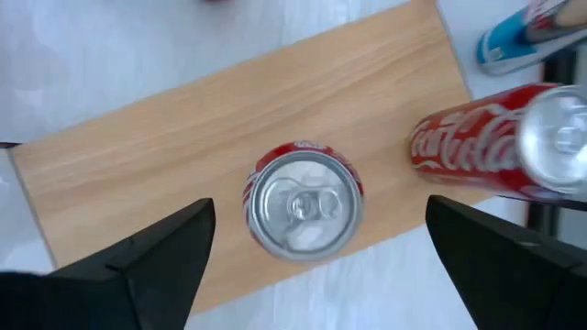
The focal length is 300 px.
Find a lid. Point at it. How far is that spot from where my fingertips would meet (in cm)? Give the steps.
Where the fingertips would meet: pixel (318, 216), depth ≈ 10.9 cm
Lid: pixel (553, 123), depth ≈ 15.0 cm
Forward = object depth - fingertip depth = 15.0 - 10.9 = 4.1 cm
Right of the fingertips ≈ 12.4 cm
Down from the fingertips ≈ -4.0 cm
Distance = √(forward² + right² + down²) = √(4.1² + 12.4² + (-4.0)²) = 13.7 cm
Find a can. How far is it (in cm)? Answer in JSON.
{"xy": [502, 143], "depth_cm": 16.3}
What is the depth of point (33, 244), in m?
0.307
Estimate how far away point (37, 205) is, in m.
0.260
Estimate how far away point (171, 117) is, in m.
0.263
